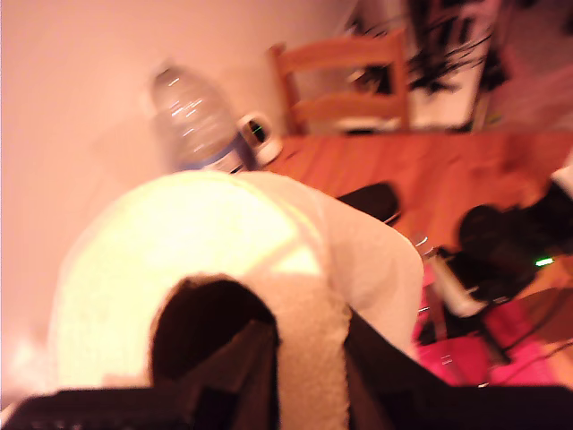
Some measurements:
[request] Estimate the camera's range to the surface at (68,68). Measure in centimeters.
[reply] 65.4 cm
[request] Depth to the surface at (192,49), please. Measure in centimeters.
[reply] 86.9 cm
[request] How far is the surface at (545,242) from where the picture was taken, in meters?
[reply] 0.431 m
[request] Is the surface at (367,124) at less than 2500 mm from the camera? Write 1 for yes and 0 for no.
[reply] 1
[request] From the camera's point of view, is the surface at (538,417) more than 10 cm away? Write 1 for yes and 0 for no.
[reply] 0
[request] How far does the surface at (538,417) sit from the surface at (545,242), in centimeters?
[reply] 44.6 cm
